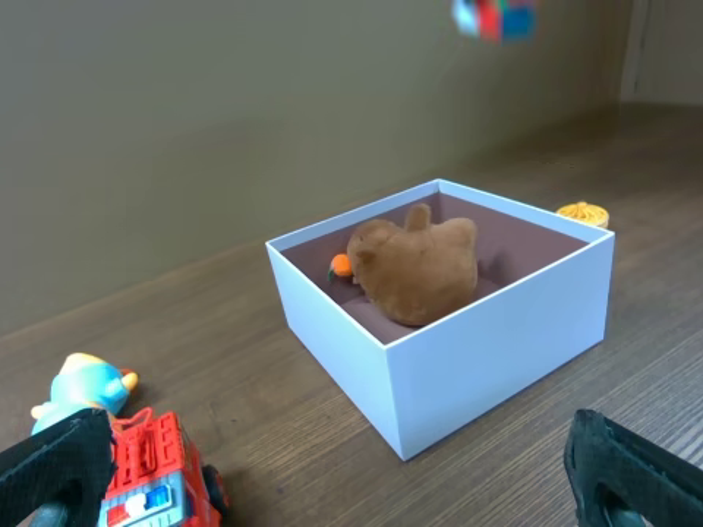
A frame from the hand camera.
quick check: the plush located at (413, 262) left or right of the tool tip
Right
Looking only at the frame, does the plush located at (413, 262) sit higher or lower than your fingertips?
Higher
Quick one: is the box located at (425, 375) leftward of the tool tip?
No
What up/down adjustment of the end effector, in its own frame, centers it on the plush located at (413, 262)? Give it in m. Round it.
Down: 0.10 m
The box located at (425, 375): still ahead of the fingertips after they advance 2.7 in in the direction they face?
Yes
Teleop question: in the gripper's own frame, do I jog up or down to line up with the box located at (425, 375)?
Down
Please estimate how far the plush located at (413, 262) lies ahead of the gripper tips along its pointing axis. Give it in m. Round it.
0.28 m
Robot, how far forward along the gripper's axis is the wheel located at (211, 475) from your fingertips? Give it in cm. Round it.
12 cm
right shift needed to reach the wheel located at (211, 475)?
No
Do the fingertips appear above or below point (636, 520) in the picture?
Above
